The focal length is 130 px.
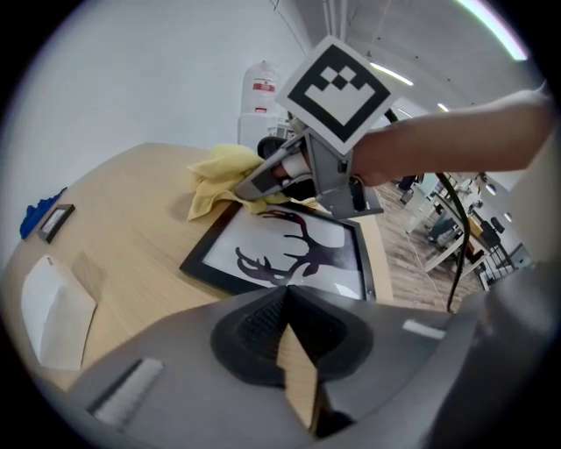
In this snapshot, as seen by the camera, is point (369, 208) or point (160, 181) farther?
point (160, 181)

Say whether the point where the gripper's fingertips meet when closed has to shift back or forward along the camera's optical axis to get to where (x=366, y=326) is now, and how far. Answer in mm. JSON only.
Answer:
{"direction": "back", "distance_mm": 66}

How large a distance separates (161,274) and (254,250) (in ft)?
0.35

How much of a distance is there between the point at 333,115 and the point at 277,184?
0.08m

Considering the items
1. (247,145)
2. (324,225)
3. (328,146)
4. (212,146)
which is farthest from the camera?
(247,145)

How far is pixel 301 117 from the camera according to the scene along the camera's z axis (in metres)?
0.07

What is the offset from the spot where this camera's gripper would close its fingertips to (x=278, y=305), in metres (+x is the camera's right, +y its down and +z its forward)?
(-0.011, 0.009, -0.018)

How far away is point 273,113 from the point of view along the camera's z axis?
104.3cm

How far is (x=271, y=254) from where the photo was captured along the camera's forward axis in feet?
0.47

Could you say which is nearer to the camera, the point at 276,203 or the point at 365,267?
the point at 365,267

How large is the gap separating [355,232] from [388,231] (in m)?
1.93

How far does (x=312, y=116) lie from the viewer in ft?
0.23

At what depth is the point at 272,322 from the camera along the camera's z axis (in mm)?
78

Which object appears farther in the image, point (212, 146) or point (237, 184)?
point (212, 146)

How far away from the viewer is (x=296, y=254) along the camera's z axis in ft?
0.48

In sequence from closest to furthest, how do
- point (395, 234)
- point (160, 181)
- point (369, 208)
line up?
point (369, 208) < point (160, 181) < point (395, 234)

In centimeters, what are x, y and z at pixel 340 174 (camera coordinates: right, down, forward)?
(4.9, -4.1, 10.0)

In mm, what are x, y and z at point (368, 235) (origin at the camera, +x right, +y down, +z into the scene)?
(151, 21, 205)

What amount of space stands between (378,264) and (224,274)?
201mm

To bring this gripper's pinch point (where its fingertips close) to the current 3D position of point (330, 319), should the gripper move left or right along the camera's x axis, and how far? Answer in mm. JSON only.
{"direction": "right", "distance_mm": 18}

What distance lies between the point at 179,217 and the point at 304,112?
0.647 ft

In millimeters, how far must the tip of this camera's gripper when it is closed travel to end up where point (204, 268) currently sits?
82

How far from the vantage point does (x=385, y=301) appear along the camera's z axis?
0.12m

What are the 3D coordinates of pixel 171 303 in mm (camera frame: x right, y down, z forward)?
(-103, 75, 91)

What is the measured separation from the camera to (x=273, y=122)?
1.08 m

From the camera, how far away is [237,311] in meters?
0.06

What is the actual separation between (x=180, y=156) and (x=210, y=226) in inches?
12.93
